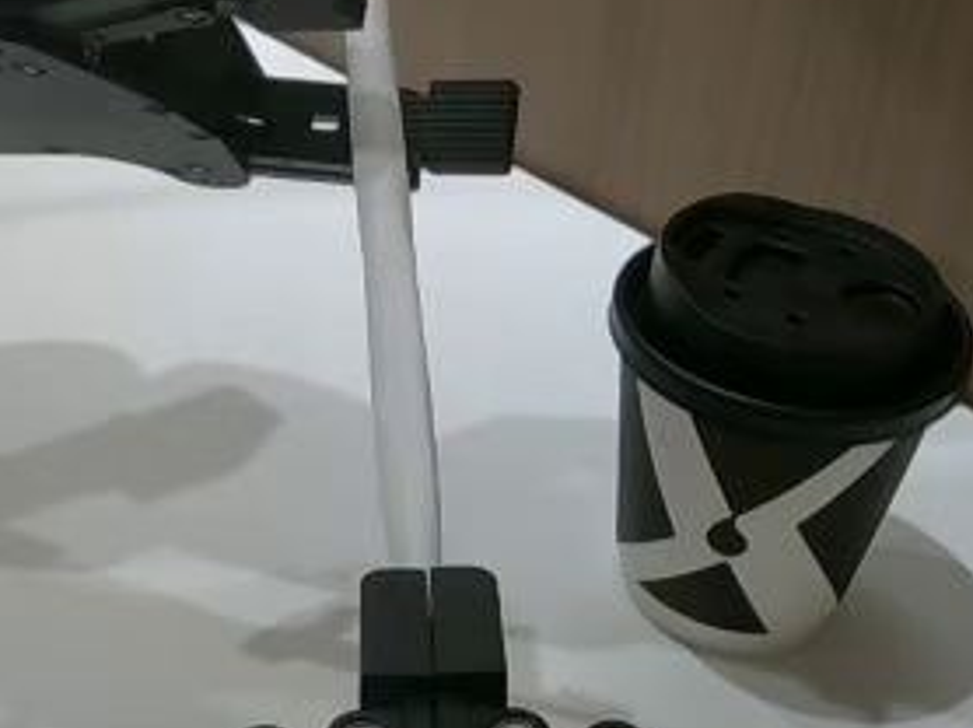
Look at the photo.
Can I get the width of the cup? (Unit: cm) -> 8.0
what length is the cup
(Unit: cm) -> 12.2
